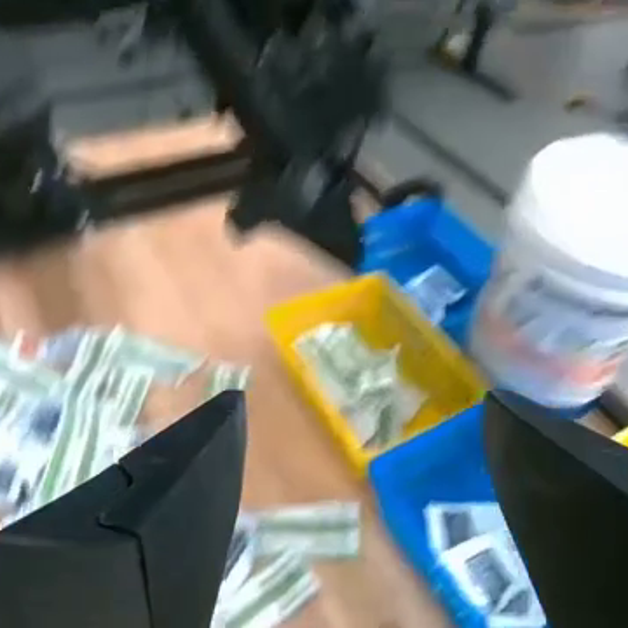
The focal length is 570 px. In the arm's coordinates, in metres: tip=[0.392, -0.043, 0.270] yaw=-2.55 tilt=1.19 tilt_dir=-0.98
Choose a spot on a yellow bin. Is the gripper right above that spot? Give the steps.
Yellow bin: pixel (361, 302)
Spot straight below the gripper: below the image
Gap right in the image ≈ 0.029 m
Gap up in the image ≈ 0.301 m
Image right, in the arm's axes = (cos(yaw), sin(yaw)) = (cos(-2.55), sin(-2.55)) = (-0.830, -0.558)
Image up, in the arm's axes = (-sin(yaw), cos(yaw)) = (0.558, -0.830)
Move = gap right × image right + gap up × image up = 0.029 × (-0.830, -0.558) + 0.301 × (0.558, -0.830) = (0.144, -0.266) m
Goal = tip + move = (0.392, -0.043) + (0.144, -0.266) = (0.536, -0.309) m
Distance to move = √(0.144² + (-0.266)²) = 0.302 m
Lined up (within 0.02 m)? 0.302 ≥ 0.02, so no
